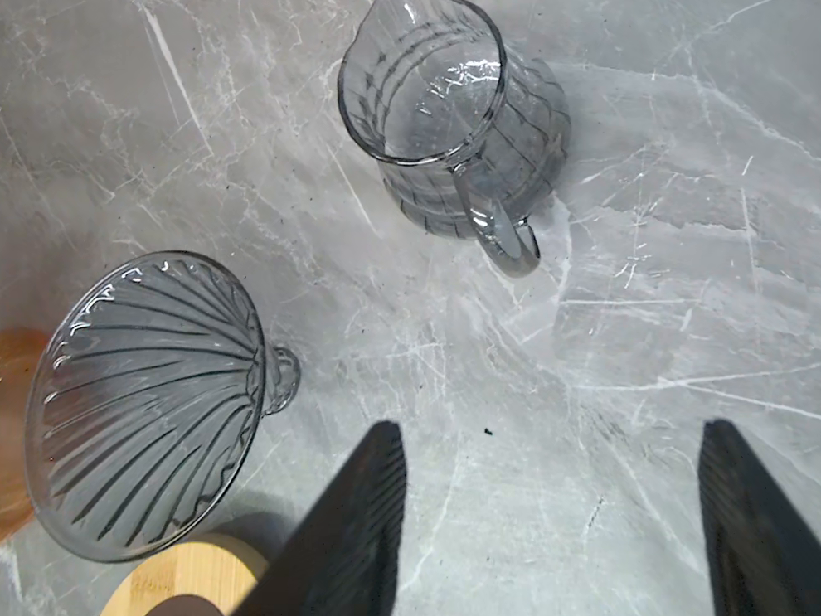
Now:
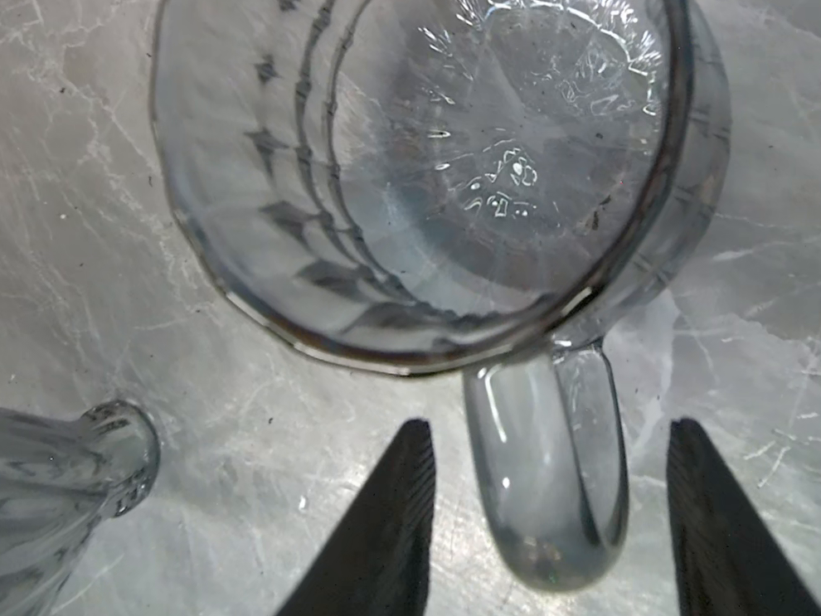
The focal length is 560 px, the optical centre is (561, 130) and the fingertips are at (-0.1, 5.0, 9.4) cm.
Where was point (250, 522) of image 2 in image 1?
[357, 393]
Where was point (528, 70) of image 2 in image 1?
[471, 111]
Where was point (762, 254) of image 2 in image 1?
[604, 174]
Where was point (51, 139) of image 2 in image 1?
[222, 214]
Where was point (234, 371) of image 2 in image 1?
[339, 310]
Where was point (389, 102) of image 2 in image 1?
[406, 148]
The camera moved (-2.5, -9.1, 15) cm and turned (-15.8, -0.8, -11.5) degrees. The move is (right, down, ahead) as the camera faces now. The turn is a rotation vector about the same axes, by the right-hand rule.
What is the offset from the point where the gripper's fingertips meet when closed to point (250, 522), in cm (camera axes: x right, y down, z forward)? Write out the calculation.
In image 1: (357, 393)
Lens distortion: small
Corrected for the turn = (357, 393) rotated by (15.8, 0.8, 11.5) degrees = (351, 182)
Parallax in y = 182 - 522 = -340 px
Pixels from centre = 182 - 130 = 52 px
Depth = (focal length * move down - pixels from centre * move ahead) / parallax = (560 * (-9.1) - 52 * 15) / (-340) = (-5096 - 780) / (-340) = -5876 / (-340) = 17.3 cm
Right of the camera ≈ -9.6 cm
Down from the camera ≈ 11.4 cm
Offset = (right, down, depth) - fingertips = (-9.6, 11.4, 17.3) - (-0.1, 5.0, 9.4) = (-9.5, 6.4, 7.9) cm
Between the fingers? no
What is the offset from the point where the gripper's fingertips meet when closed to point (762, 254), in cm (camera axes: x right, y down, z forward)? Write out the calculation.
In image 1: (604, 174)
Lens distortion: small
Corrected for the turn = (604, 174) rotated by (15.8, 0.8, 11.5) degrees = (618, 28)
Parallax in y = 28 - 254 = -226 px
Pixels from centre = 28 - 130 = -102 px
Depth = (focal length * move down - pixels from centre * move ahead) / parallax = (560 * (-9.1) - (-102) * 15) / (-226) = (-5096 - (-1530)) / (-226) = -3566 / (-226) = 15.8 cm
Right of the camera ≈ 5.7 cm
Down from the camera ≈ 3.3 cm
Offset = (right, down, depth) - fingertips = (5.7, 3.3, 15.8) - (-0.1, 5.0, 9.4) = (5.8, -1.7, 6.4) cm
Between the fingers? no
